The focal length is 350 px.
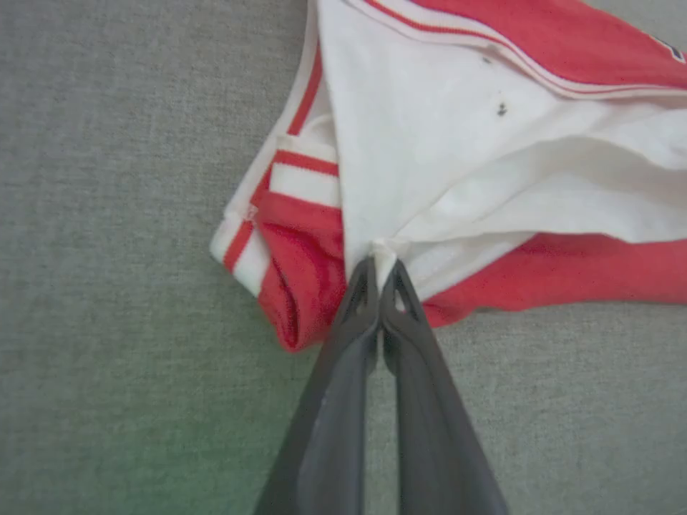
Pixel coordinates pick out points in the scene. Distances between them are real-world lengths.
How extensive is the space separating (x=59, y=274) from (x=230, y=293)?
4.4 cm

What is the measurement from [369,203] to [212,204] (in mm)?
49

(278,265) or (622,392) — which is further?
(622,392)

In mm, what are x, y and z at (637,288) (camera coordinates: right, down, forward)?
(128, 14, 140)

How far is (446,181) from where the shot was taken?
12.8cm

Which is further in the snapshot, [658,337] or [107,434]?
[658,337]

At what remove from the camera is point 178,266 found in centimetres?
10.1

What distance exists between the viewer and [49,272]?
94 mm

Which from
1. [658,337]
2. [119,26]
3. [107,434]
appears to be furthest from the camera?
[658,337]

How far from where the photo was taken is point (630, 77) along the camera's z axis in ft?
0.525

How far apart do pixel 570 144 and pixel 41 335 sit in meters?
0.186

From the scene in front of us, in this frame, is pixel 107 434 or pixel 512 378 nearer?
pixel 107 434

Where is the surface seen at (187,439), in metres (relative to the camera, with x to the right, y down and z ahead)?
(-0.041, 0.048, 0.094)

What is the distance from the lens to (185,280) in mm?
101

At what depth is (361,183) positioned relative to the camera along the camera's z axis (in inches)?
4.54

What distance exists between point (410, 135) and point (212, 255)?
0.081 metres

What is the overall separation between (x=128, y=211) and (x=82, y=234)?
1.3 centimetres

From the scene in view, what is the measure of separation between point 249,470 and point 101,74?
0.407 ft

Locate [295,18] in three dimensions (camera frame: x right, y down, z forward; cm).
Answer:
(-1.8, -8.9, 12.5)

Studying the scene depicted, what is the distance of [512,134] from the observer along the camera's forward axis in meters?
0.139

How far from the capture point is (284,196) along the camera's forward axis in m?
0.109

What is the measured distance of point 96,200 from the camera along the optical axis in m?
0.100

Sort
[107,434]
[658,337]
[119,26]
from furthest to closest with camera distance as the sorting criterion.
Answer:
[658,337], [119,26], [107,434]
